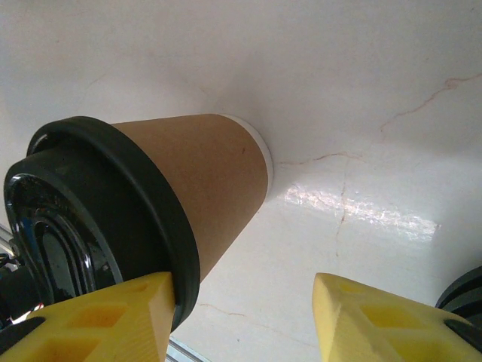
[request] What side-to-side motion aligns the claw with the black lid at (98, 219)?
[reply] left 41 millimeters
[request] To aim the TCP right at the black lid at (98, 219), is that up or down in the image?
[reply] up
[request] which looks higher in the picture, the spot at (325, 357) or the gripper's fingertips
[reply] the gripper's fingertips
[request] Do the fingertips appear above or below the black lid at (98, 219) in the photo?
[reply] below
